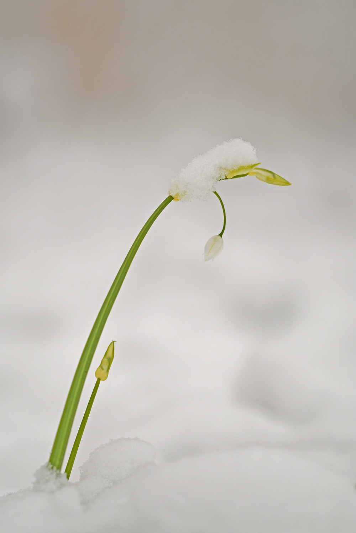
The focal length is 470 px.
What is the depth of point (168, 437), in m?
0.231
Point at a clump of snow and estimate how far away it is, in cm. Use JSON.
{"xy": [210, 169], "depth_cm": 17.2}
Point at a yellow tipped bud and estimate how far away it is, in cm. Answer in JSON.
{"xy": [105, 363], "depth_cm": 16.5}
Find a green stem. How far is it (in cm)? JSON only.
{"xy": [92, 347], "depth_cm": 15.8}
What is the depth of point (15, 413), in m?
0.235
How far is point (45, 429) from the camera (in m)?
0.231
